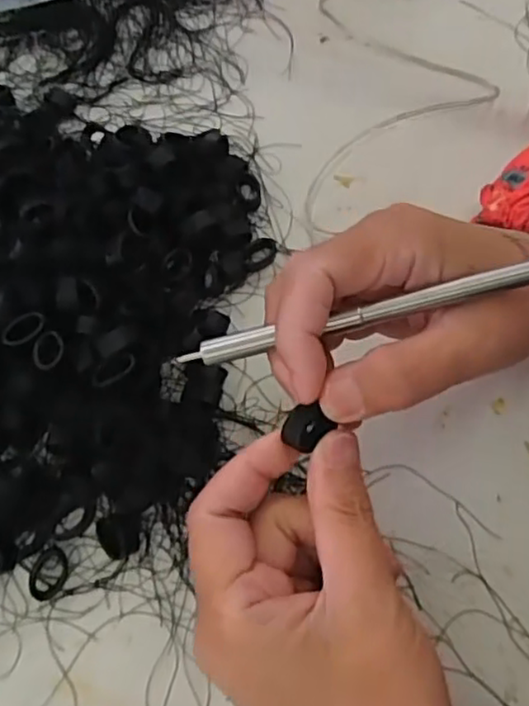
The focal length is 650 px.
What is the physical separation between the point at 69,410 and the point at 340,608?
0.151m

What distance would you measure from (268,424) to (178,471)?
0.168ft

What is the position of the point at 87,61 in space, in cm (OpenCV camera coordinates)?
(-11.3, -18.7, 40.2)

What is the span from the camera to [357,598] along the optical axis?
21.0 centimetres

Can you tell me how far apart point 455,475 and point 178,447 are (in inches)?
5.03

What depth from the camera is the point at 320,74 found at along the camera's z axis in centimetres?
38.5

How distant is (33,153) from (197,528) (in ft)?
0.771

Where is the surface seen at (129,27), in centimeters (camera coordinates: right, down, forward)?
(-8.6, -20.9, 40.1)

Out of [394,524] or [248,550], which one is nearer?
[248,550]

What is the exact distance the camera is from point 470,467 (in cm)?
30.8

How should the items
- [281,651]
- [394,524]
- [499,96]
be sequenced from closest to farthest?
[281,651], [394,524], [499,96]

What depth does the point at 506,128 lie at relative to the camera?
14.45 inches

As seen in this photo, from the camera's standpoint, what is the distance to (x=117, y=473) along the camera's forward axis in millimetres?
300

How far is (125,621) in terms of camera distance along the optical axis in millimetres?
294

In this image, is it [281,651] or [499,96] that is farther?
[499,96]

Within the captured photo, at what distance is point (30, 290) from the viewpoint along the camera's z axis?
1.020 ft

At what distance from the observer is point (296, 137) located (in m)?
0.377

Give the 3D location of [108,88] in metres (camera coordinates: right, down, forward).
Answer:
(-0.098, -0.167, 0.396)

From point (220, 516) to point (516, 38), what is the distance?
1.141 feet

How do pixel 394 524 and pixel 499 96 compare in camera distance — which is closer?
pixel 394 524

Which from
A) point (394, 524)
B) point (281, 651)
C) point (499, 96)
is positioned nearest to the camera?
point (281, 651)

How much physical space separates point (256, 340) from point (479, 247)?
89 millimetres

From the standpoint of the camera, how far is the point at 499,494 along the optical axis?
0.991 ft
